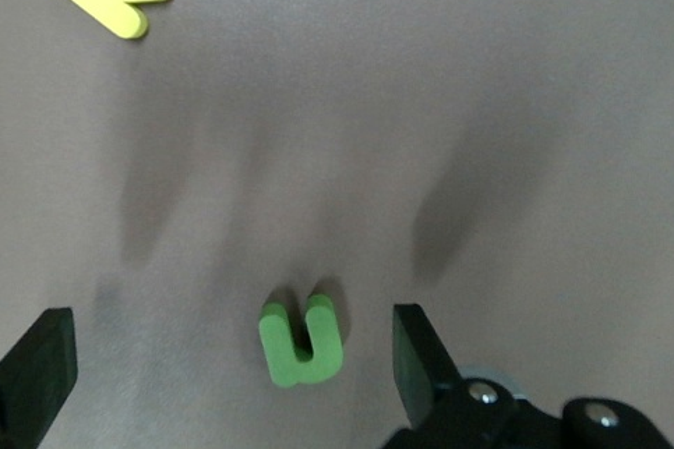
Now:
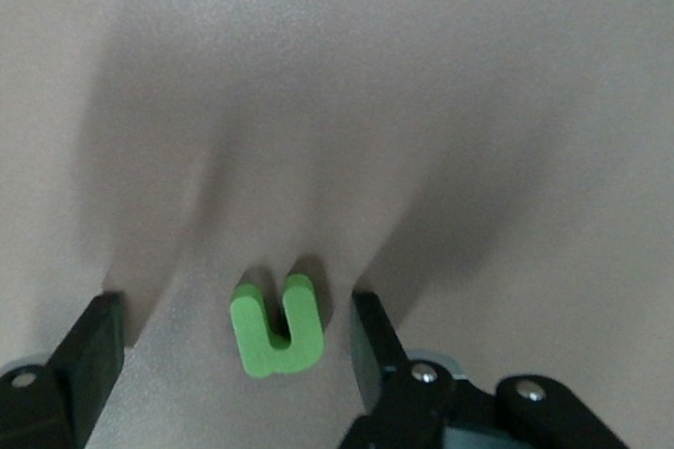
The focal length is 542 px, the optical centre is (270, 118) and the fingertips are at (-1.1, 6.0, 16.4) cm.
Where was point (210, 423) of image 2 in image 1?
[240, 428]
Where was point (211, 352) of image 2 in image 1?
[242, 364]
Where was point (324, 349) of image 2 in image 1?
[343, 361]
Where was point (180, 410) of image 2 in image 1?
[214, 416]
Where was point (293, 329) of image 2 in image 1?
[315, 343]
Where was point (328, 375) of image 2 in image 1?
[347, 385]
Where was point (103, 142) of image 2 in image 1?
[145, 175]
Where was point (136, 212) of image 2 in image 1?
[174, 238]
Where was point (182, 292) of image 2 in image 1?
[215, 309]
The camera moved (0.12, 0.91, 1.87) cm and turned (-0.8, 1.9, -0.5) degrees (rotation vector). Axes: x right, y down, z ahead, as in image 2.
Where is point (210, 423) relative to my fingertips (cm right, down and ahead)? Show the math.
In image 1: (240, 428)
Lens distortion: small
Without the rotation = (240, 428) rotated by (0.8, -1.9, 0.5) degrees = (220, 418)
Disparity in x = 220 - 210 = 10 px
Pixels from centre = 220 - 270 = -50 px
Depth = (focal length * move right - pixels from centre * move ahead) / disparity = (542 * 0.12 - (-50) * 1.87) / 10 = (65.04 - (-93.5)) / 10 = 158.54 / 10 = 15.9 cm
Right of the camera = (x - centre x) * depth / focal length = (210 - 270) * 15.9 / 542 = -1.8 cm
Down from the camera = (y - centre y) * depth / focal length = (423 - 118) * 15.9 / 542 = 8.9 cm
From the fingertips = (right, down, depth) - fingertips = (-1.8, 8.9, 15.9) - (-1.1, 6.0, 16.4) = (-0.7, 2.9, -0.5) cm
Would the fingertips close on that exact spot? no
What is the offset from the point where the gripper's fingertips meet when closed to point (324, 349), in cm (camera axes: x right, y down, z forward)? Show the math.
In image 1: (343, 361)
Lens distortion: small
Without the rotation = (343, 361) rotated by (0.8, -1.9, 0.5) degrees = (322, 352)
Disparity in y = 352 - 349 = 3 px, too small to triangulate
Estimated depth: about 15.1 cm
Right of the camera = (x - centre x) * depth / focal length = (324 - 270) * 15.1 / 542 = 1.5 cm
Down from the camera = (y - centre y) * depth / focal length = (349 - 118) * 15.1 / 542 = 6.4 cm
From the fingertips = (right, down, depth) - fingertips = (1.5, 6.4, 15.1) - (-1.1, 6.0, 16.4) = (2.6, 0.4, -1.3) cm
Would the fingertips close on that exact spot? maybe
